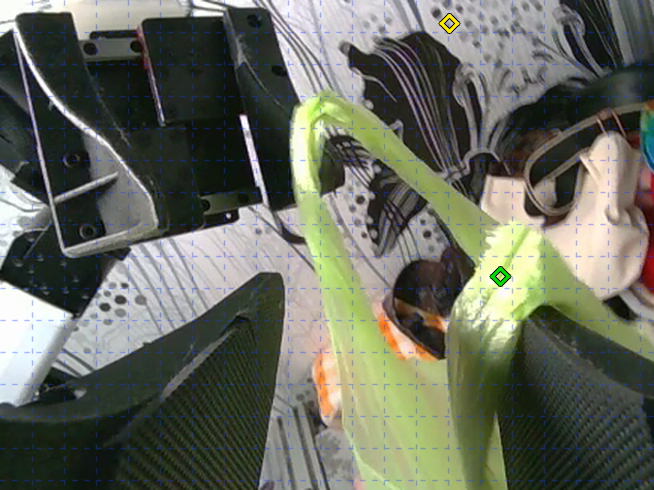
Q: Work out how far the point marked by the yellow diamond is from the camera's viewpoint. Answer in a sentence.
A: The depth is 774 millimeters.
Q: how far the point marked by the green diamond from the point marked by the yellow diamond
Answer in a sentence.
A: I get 738 millimeters.
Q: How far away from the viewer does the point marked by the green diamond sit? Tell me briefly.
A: 119 millimeters from the camera.
